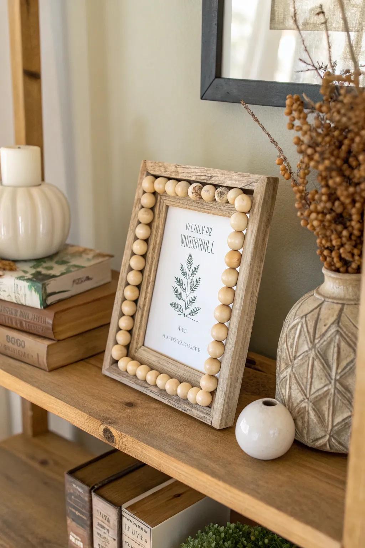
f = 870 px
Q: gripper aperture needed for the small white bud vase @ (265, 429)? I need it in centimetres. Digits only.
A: 6.0
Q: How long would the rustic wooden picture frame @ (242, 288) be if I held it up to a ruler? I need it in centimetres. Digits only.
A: 25.4
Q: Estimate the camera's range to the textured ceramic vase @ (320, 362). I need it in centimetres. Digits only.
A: 84.4
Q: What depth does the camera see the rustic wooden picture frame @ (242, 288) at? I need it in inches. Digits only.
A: 35.3
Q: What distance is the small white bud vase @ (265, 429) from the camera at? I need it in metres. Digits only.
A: 0.834
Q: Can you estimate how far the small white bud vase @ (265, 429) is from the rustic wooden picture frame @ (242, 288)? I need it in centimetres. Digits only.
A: 14.9
